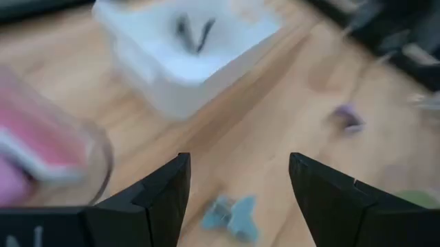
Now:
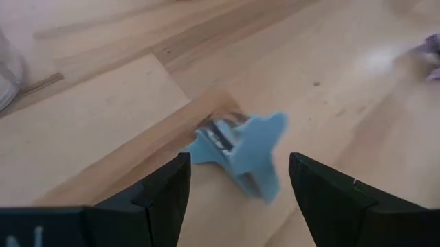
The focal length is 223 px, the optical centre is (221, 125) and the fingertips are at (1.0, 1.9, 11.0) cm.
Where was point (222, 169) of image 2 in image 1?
[224, 230]
